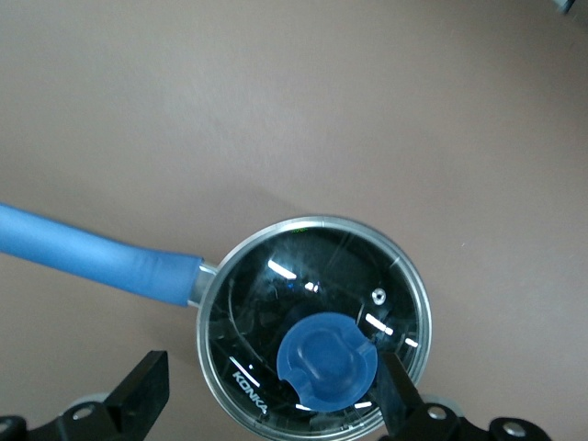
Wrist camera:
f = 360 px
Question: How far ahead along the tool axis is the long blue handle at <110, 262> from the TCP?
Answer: about 78 mm

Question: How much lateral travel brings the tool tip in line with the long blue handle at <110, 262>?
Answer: left: 115 mm

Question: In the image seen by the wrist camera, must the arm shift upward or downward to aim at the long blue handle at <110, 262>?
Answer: up

